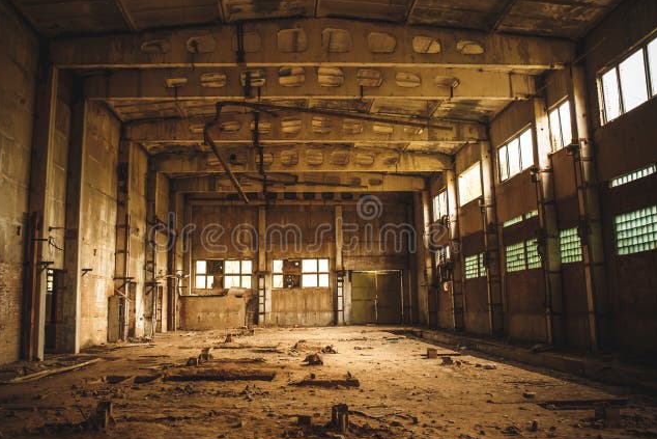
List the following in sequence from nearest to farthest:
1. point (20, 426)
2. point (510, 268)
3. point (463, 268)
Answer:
point (20, 426), point (510, 268), point (463, 268)

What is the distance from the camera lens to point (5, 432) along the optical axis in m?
4.62

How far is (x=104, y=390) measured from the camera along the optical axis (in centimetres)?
692

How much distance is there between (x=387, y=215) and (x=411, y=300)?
4352 mm

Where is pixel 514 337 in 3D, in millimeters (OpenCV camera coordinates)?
(5287, 3371, 14185)

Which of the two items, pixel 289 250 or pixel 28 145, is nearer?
pixel 28 145

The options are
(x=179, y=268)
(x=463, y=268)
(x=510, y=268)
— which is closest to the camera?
(x=510, y=268)

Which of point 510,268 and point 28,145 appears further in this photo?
point 510,268

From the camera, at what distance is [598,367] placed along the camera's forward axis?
27.2 feet

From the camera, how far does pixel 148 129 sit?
15780 mm

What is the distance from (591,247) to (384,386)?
6021mm

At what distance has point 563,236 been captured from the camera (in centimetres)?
1200

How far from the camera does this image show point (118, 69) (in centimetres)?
1245

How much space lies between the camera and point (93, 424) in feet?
15.5

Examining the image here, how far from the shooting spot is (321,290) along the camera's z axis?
23893mm

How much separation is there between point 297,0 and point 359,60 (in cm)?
186

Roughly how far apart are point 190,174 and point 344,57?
12245mm

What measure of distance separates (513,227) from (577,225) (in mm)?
3228

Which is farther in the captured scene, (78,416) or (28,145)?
(28,145)

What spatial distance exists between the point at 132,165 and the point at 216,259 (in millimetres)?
8253

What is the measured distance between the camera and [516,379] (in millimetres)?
8060

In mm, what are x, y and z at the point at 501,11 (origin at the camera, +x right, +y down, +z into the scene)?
(3700, -4462, 10746)

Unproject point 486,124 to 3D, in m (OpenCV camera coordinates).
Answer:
(5.11, -3.09, 16.14)
